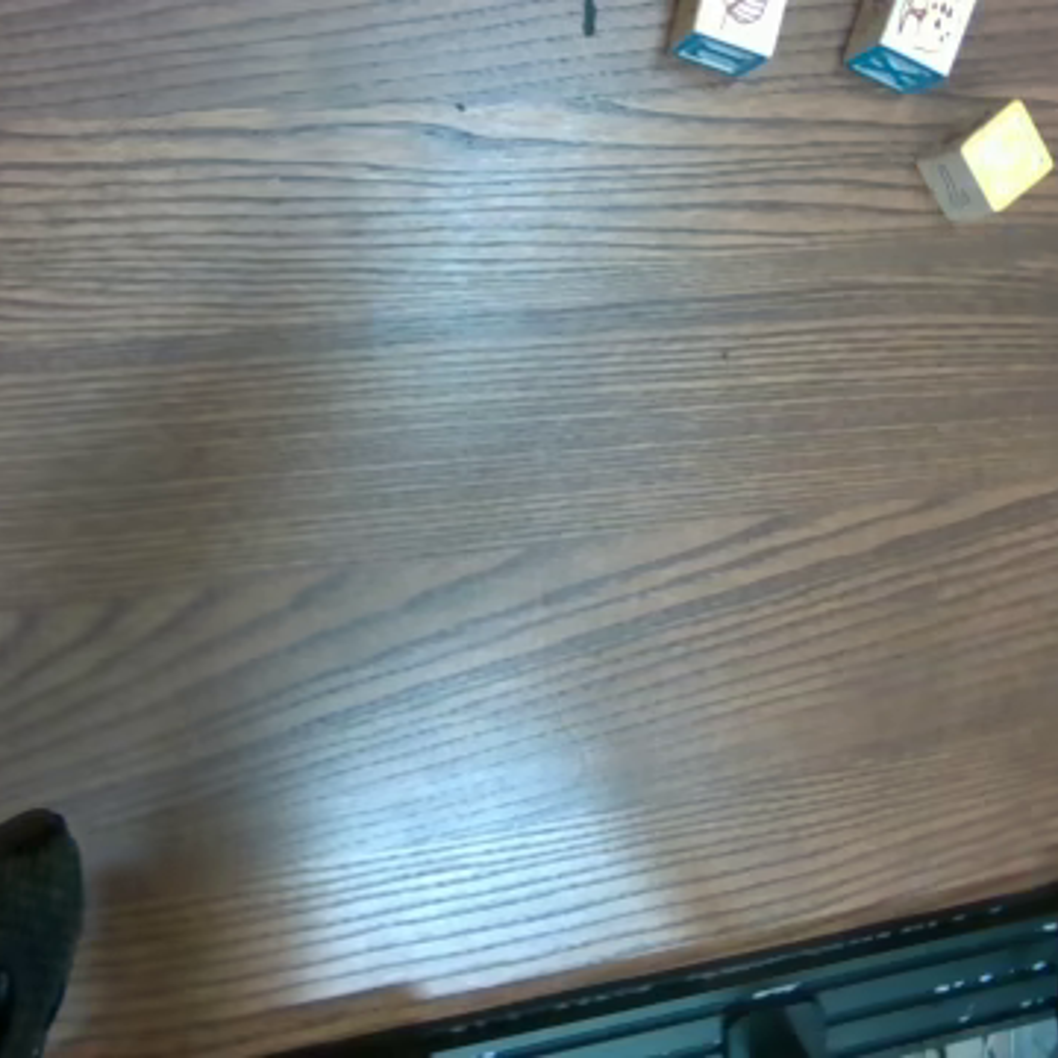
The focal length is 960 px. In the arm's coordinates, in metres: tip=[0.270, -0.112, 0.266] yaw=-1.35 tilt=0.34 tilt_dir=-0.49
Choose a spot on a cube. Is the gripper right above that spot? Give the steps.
Cube: at (709, 48)
Where the gripper would land: (394, 478)
Offset right in the picture ≈ 0.110 m
Offset up in the picture ≈ 0.153 m
Picture right, in the arm's axes = (cos(yaw), sin(yaw)) = (cos(-1.35), sin(-1.35)) = (0.219, -0.976)
Picture up, in the arm's axes = (-sin(yaw), cos(yaw)) = (0.976, 0.219)
Move = offset right · picture right + offset up · picture up = 0.110 · (0.219, -0.976) + 0.153 · (0.976, 0.219) = (0.173, -0.074) m
Target = tip + move = (0.270, -0.112) + (0.173, -0.074) = (0.443, -0.186) m
Distance to move = √(0.173² + (-0.074)²) = 0.188 m
Lined up (within 0.02 m)? 0.188 ≥ 0.02, so no
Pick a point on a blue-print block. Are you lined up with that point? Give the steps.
Blue-print block: at (877, 63)
Where the gripper would land: (394, 478)
Offset right in the picture ≈ 0.177 m
Offset up in the picture ≈ 0.154 m
Picture right, in the arm's axes = (cos(yaw), sin(yaw)) = (cos(-1.35), sin(-1.35)) = (0.219, -0.976)
Picture up, in the arm's axes = (-sin(yaw), cos(yaw)) = (0.976, 0.219)
Move = offset right · picture right + offset up · picture up = 0.177 · (0.219, -0.976) + 0.154 · (0.976, 0.219) = (0.189, -0.139) m
Target = tip + move = (0.270, -0.112) + (0.189, -0.139) = (0.459, -0.251) m
Distance to move = √(0.189² + (-0.139)²) = 0.235 m
Lined up (within 0.02 m)? 0.235 ≥ 0.02, so no
